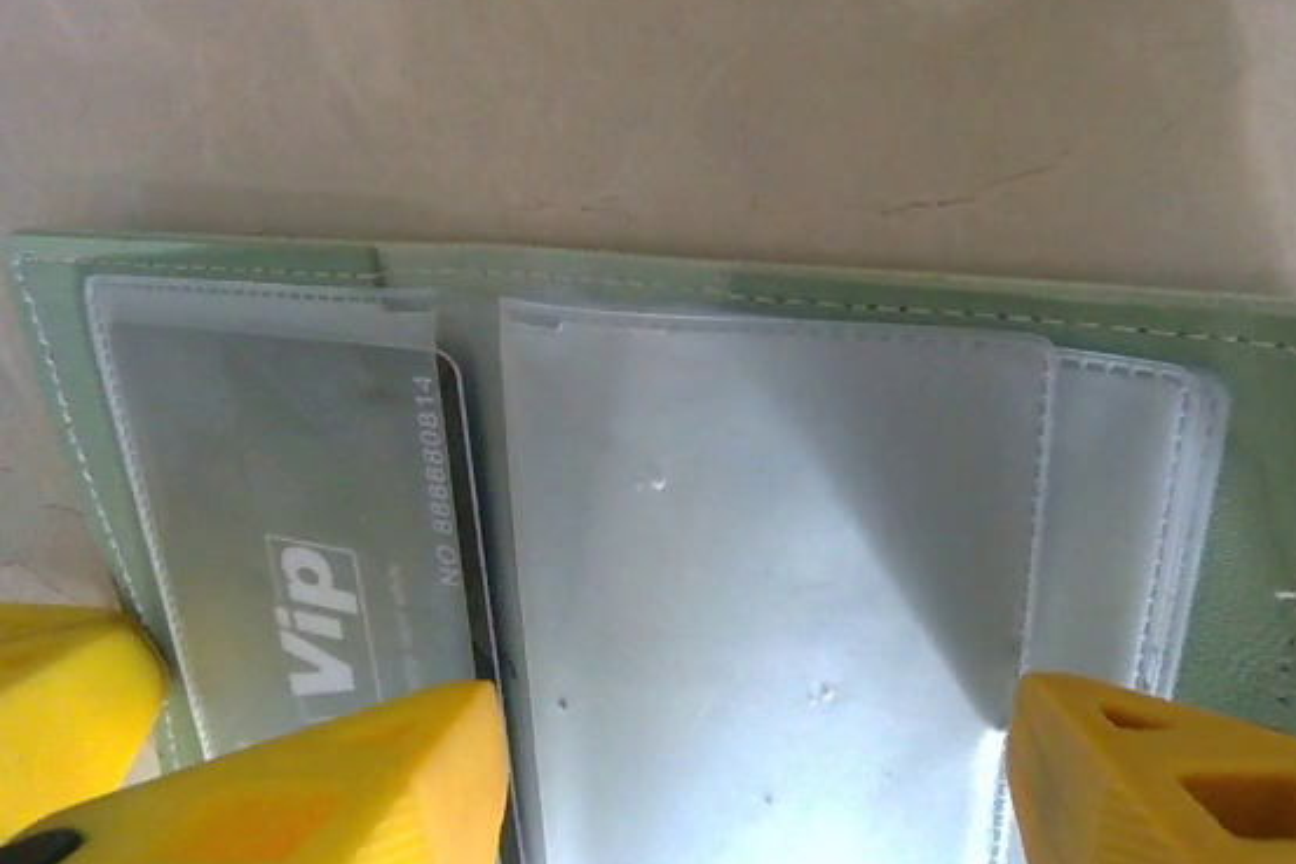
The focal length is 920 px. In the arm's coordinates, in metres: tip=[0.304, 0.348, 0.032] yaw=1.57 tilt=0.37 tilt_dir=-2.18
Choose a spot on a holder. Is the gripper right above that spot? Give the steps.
Holder: pixel (1266, 406)
Where the gripper would land: (777, 683)
Gap right in the image ≈ 0.044 m
Gap up in the image ≈ 0.035 m
Image right, in the arm's axes = (cos(yaw), sin(yaw)) = (cos(1.57), sin(1.57)) = (0.001, 1.000)
Image up, in the arm's axes = (-sin(yaw), cos(yaw)) = (-1.000, 0.001)
Move = gap right × image right + gap up × image up = 0.044 × (0.001, 1.000) + 0.035 × (-1.000, 0.001) = (-0.035, 0.044) m
Goal = tip + move = (0.304, 0.348) + (-0.035, 0.044) = (0.269, 0.392) m
Length of the move = √((-0.035)² + 0.044²) = 0.056 m
Lined up (within 0.02 m)? 0.056 ≥ 0.02, so no
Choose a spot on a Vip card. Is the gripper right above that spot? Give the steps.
Vip card: pixel (294, 497)
Where the gripper would land: (777, 683)
Gap right in the image ≈ -0.063 m
Gap up in the image ≈ 0.016 m
Image right, in the arm's axes = (cos(yaw), sin(yaw)) = (cos(1.57), sin(1.57)) = (0.001, 1.000)
Image up, in the arm's axes = (-sin(yaw), cos(yaw)) = (-1.000, 0.001)
Move = gap right × image right + gap up × image up = -0.063 × (0.001, 1.000) + 0.016 × (-1.000, 0.001) = (-0.016, -0.063) m
Goal = tip + move = (0.304, 0.348) + (-0.016, -0.063) = (0.288, 0.285) m
Length of the move = √((-0.016)² + (-0.063)²) = 0.065 m
Lined up (within 0.02 m)? 0.065 ≥ 0.02, so no
